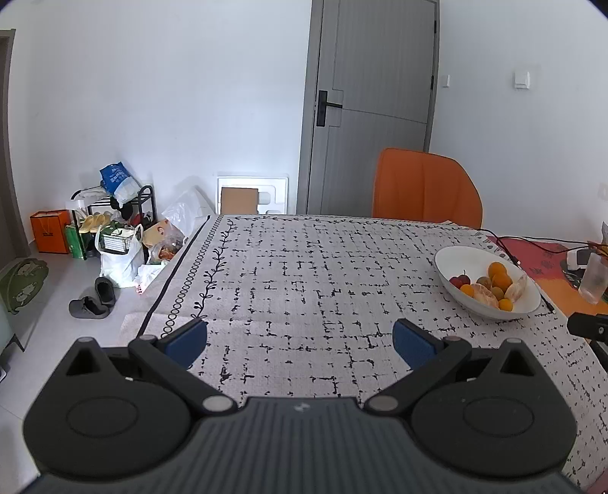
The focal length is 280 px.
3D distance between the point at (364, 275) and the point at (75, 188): 8 ft
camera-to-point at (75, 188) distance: 5 ft
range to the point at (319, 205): 6 ft
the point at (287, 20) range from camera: 4 ft
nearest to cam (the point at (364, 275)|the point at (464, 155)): the point at (364, 275)
